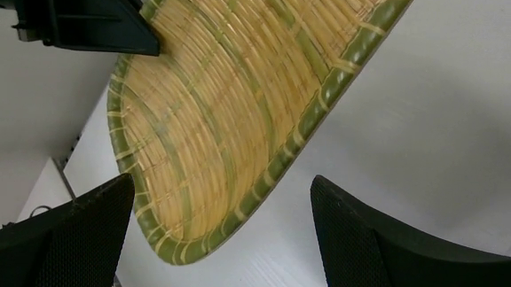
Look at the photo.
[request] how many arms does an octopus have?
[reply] eight arms
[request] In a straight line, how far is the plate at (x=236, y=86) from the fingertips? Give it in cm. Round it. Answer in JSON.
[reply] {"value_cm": 7}
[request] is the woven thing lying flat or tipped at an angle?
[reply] it's tipped at an angle.
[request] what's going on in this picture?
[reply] a woven tan tray with a green rim is over a pale surface, with a black gripper part at its upper edge and two dark gripper fingers in the foreground.
